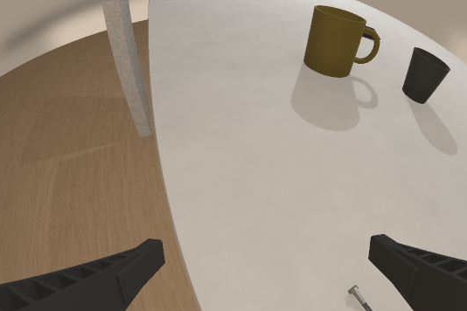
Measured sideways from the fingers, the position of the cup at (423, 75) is 10 in right.
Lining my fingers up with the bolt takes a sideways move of 3 in right.
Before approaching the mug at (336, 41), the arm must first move 4 in right and 8 in up.
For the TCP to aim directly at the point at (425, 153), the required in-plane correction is 8 in right and 2 in up.
